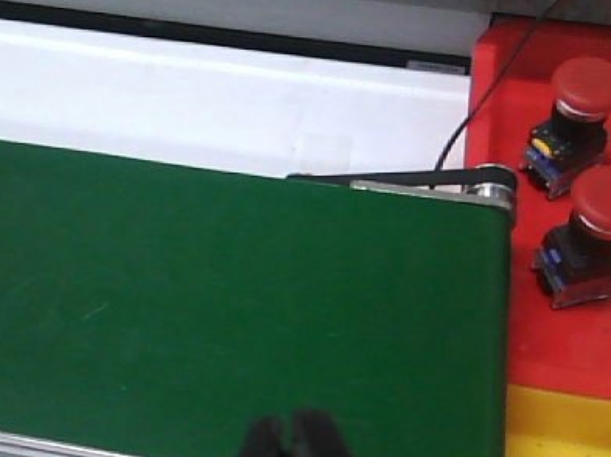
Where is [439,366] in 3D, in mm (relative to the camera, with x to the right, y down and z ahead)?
(56, 57, 319)

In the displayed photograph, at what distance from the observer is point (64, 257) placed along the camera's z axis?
1.144ft

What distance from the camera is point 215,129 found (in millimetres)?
488

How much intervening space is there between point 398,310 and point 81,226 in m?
0.15

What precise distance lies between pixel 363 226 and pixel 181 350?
10.3cm

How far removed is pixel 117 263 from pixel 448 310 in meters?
0.15

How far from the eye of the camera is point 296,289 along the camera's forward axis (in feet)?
1.11

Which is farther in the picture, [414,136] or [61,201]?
[414,136]

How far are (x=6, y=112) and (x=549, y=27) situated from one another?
0.34m

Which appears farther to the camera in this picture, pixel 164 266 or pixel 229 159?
pixel 229 159

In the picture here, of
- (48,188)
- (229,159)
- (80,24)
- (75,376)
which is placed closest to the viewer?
(75,376)

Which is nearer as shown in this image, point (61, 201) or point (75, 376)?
point (75, 376)

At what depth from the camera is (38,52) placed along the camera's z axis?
529mm

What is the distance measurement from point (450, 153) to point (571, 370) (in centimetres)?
16.5

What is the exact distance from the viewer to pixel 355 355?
32.2 cm

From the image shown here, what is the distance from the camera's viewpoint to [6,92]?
19.90 inches

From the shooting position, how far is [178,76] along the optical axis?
1.691 feet

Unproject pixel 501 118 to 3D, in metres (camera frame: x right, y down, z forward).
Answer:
(0.123, -0.069, 0.493)

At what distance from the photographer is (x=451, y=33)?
0.51 m

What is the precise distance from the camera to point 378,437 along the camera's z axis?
300 mm

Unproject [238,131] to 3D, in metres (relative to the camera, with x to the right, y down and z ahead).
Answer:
(-0.042, -0.061, 0.488)

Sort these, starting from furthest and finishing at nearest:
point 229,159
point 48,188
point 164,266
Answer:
point 229,159 > point 48,188 > point 164,266

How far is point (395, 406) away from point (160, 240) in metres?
0.13
